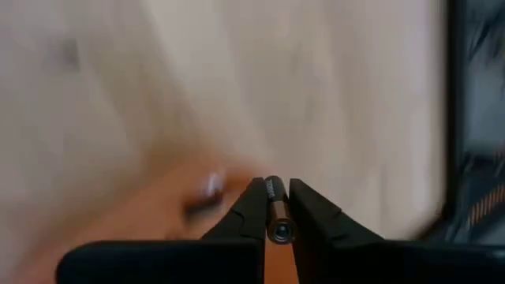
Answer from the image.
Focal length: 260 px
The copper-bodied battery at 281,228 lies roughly 3.3 centimeters from the fingertips.
